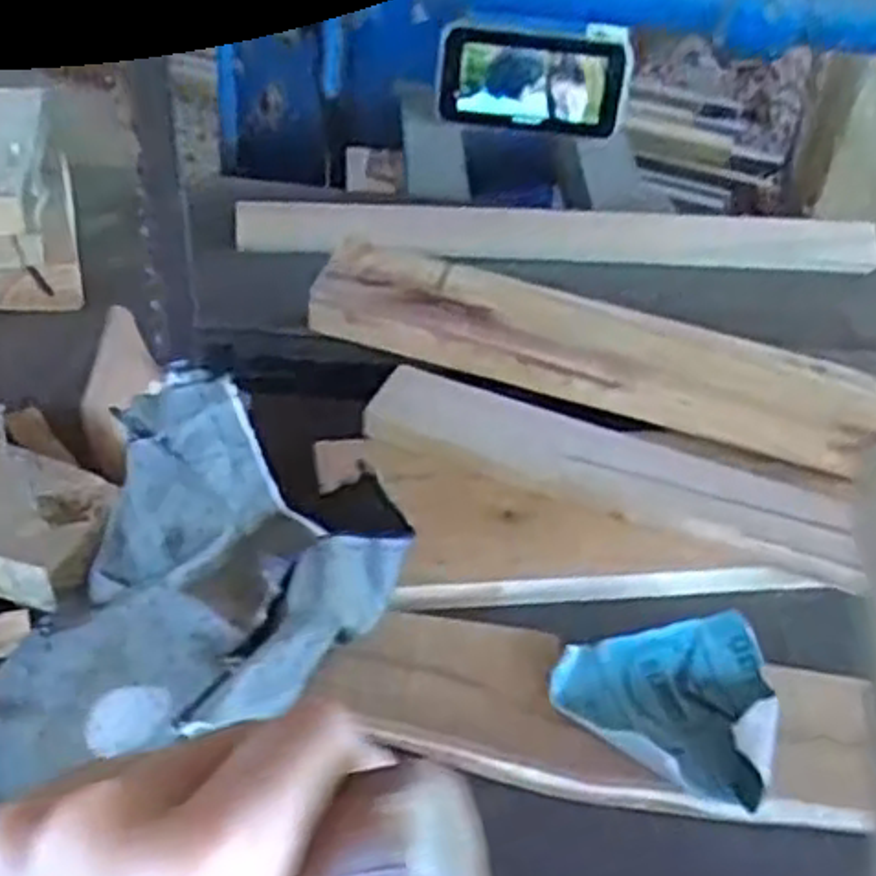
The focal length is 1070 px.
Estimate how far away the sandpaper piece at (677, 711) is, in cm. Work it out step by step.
Edges: (549, 700), (777, 700)
True size across the line of sight ≈ 8.9 cm
Size in the image = 777 - 549 = 228 px
Depth = focal length * true size / size in the image = 1070 * 8.9 / 228 = 41.8 cm
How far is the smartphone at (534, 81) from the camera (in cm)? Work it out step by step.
Edges: (439, 75), (626, 87)
True size across the line of sight ≈ 15.1 cm
Size in the image = sqrt((626 - 439)^2 + (87 - 75)^2) = 187 px
Depth = focal length * true size / size in the image = 1070 * 15.1 / 187 = 86.4 cm
